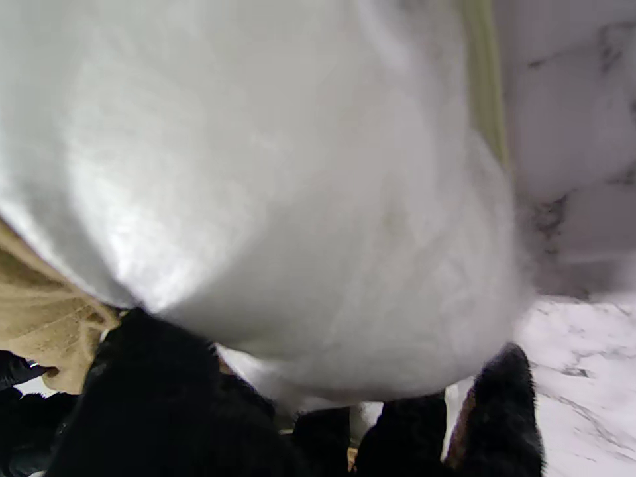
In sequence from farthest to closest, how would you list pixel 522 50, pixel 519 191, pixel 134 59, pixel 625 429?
pixel 625 429 > pixel 519 191 > pixel 522 50 > pixel 134 59

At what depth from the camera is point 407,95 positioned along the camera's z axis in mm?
72

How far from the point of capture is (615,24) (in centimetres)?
8.0

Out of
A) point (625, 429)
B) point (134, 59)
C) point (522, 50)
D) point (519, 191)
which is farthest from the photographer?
point (625, 429)

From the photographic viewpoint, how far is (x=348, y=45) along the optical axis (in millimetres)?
67

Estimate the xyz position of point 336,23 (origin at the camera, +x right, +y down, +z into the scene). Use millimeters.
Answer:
(3, -38, 65)

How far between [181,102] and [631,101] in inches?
4.04

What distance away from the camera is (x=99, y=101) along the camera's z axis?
62 mm

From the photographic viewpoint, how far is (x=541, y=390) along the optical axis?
0.214 meters

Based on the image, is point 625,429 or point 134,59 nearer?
point 134,59

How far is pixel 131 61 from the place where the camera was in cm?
6.1

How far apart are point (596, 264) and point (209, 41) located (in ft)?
0.460

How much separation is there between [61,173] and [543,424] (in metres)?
0.311

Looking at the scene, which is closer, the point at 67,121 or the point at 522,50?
the point at 67,121

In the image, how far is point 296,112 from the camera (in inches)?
2.64

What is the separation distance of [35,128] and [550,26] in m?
0.109

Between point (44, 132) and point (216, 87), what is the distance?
0.105 feet

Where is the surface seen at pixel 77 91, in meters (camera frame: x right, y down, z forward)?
(-0.041, -0.025, 0.061)

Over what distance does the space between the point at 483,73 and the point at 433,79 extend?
0.019 m

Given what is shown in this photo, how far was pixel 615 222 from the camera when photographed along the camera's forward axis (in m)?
0.114

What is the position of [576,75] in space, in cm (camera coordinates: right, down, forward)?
(6.2, -3.9, 9.0)

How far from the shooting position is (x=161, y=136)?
0.211 feet

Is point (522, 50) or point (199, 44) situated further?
point (522, 50)
